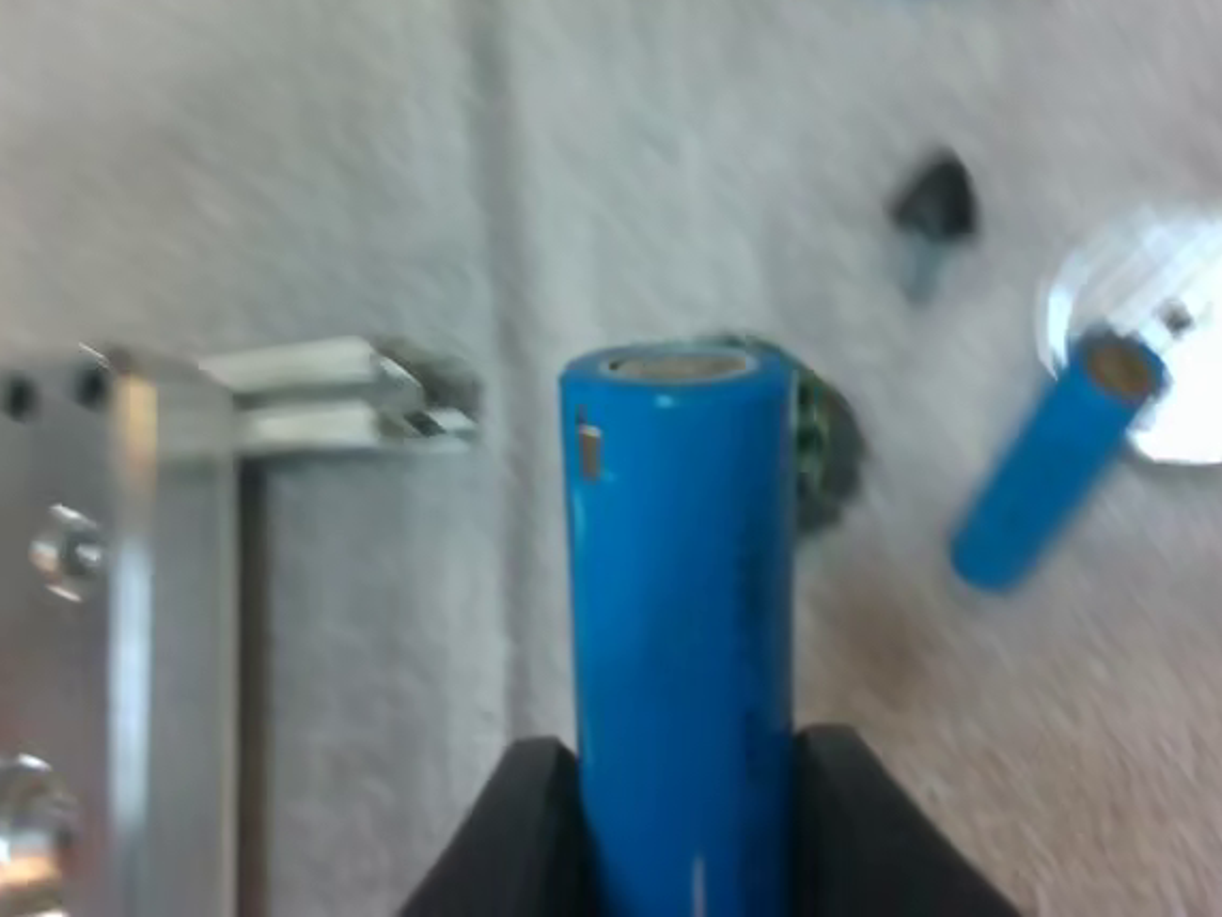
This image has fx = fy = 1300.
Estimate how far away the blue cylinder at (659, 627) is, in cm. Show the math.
Actual span ~ 1.4 cm
Edge pixels: (573, 627), (789, 627)
Span in pixels = 789 - 573 = 216 px
Depth = focal length * actual span / span in pixels = 1300 * 1.4 / 216 = 8.4 cm
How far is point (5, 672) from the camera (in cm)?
29.2
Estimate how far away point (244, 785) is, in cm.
33.0
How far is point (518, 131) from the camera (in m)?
0.325
